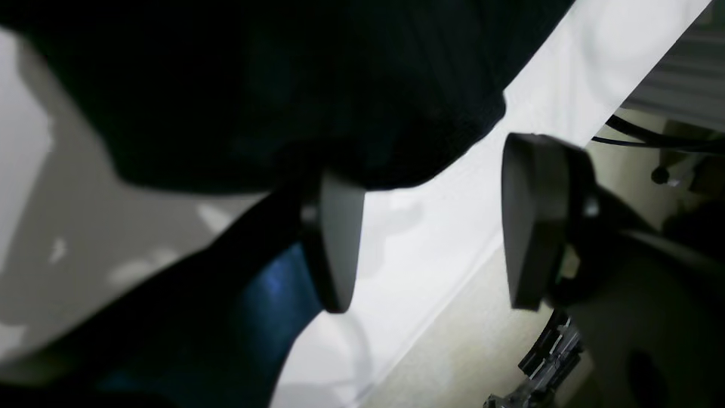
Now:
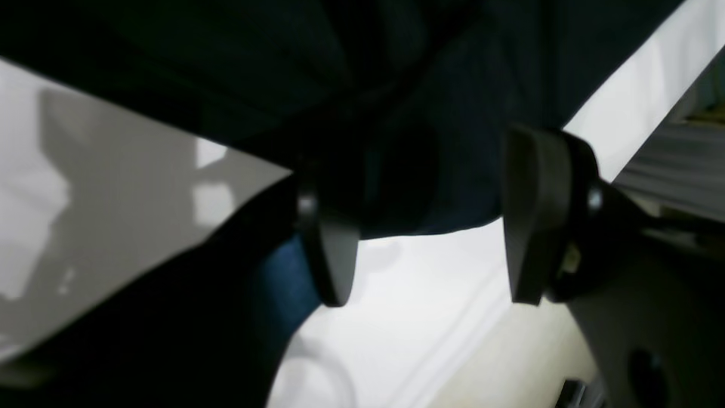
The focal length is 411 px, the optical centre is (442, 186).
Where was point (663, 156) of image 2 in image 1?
[689, 63]
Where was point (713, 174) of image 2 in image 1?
out of view
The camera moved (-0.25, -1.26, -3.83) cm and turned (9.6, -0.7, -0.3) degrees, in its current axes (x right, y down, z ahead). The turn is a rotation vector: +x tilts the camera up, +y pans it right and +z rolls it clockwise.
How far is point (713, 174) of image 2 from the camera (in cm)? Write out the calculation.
In image 1: out of view, so can't triangulate
Estimated depth ≈ 32.0 cm
